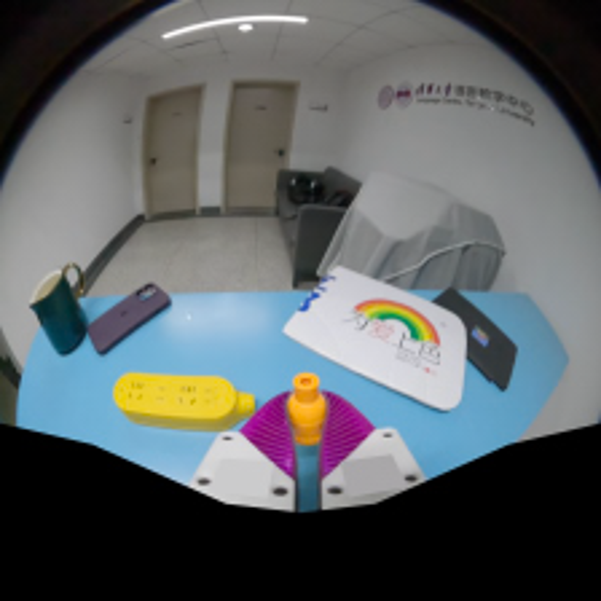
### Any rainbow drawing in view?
Yes.

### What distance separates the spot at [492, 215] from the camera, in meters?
0.835 m.

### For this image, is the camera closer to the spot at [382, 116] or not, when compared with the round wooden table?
Round wooden table not visible.

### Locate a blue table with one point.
[229, 344]

